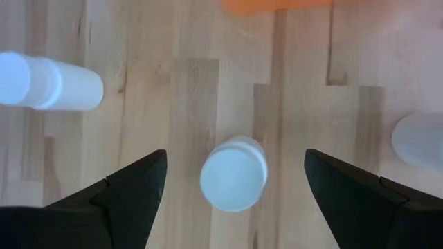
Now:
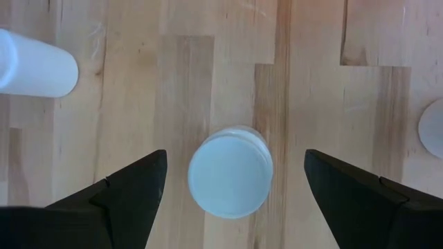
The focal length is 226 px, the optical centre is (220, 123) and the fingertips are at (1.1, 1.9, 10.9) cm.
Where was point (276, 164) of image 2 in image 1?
[271, 168]
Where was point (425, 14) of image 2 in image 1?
[396, 43]
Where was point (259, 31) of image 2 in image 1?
[257, 56]
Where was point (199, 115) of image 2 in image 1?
[207, 126]
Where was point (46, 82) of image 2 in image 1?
[79, 100]
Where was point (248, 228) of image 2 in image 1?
[248, 223]
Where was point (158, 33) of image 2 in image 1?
[171, 57]
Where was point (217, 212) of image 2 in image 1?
[223, 206]
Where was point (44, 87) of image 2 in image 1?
[75, 102]
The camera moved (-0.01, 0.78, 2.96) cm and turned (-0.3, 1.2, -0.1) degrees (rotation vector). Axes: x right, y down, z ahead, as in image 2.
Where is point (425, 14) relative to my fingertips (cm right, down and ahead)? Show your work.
In image 1: (396, 43)
Lens distortion: small
Without the rotation = (396, 43) rotated by (0.3, -1.2, 0.1) degrees = (389, 43)
Shift in x = 389 − 425 = -36 px
Pixels from centre = 389 − 220 = 169 px
Depth = (focal length × move right − pixels from centre × move ahead) ÷ shift = (226 × (-0.01) − 169 × 2.96) ÷ (-36) = (-2.26 − 500.24) ÷ (-36) = -502.5 ÷ (-36) = 14.0 cm
Right of the camera = (x − centre x) × depth ÷ focal length = (425 − 220) × 14.0 ÷ 226 = 12.7 cm
Down from the camera = (y − centre y) × depth ÷ focal length = (14 − 123) × 14.0 ÷ 226 = -6.8 cm
From the fingertips = (right, down, depth) − fingertips = (12.7, -6.8, 14.0) − (1.1, 1.9, 10.9) = (11.6, -8.7, 3.1) cm
Would closing now pinch that exact spot? no
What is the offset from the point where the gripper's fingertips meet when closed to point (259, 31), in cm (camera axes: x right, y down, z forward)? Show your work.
In image 1: (257, 56)
Lens distortion: small
Without the rotation = (257, 56) rotated by (0.3, -1.2, 0.1) degrees = (252, 55)
Shift in y = 55 − 31 = 24 px
Pixels from centre = 55 − 123 = -68 px
Depth = (focal length × move down − pixels from centre × move ahead) ÷ shift = (226 × 0.78 − (-68) × 2.96) ÷ 24 = (176.28 − (-201.28)) ÷ 24 = 377.56 ÷ 24 = 15.7 cm
Right of the camera = (x − centre x) × depth ÷ focal length = (259 − 220) × 15.7 ÷ 226 = 2.7 cm
Down from the camera = (y − centre y) × depth ÷ focal length = (31 − 123) × 15.7 ÷ 226 = -6.4 cm
From the fingertips = (right, down, depth) − fingertips = (2.7, -6.4, 15.7) − (1.1, 1.9, 10.9) = (1.6, -8.3, 4.8) cm
Would closing now pinch that exact spot? no
